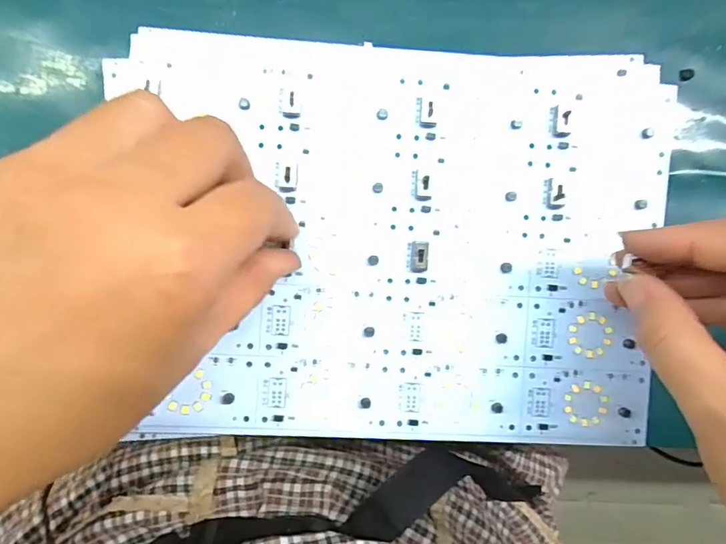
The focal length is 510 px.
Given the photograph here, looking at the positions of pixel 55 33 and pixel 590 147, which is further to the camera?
pixel 55 33

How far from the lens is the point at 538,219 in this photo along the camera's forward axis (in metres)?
0.23

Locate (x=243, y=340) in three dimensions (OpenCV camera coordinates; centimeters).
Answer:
(-5.3, 3.0, 22.5)

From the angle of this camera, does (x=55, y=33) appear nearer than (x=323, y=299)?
No

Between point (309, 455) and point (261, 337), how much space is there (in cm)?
11.1

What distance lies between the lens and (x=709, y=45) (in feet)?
0.97

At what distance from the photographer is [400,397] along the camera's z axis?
230 millimetres

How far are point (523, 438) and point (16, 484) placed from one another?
194 millimetres

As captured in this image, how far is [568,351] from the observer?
23.4cm

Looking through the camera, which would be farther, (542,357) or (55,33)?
(55,33)

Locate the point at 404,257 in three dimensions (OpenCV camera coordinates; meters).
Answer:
(0.019, -0.007, 0.229)

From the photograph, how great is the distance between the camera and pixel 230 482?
0.29m

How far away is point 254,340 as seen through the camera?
225 millimetres

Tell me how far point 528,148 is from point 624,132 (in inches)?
1.72

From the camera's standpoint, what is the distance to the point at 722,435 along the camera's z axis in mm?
163

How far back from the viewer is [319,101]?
222 mm

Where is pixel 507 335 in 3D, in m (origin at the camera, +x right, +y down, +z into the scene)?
(0.066, 0.029, 0.233)

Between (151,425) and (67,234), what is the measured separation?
4.70 inches

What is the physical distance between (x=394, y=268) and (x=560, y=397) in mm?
97

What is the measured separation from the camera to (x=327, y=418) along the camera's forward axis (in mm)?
228
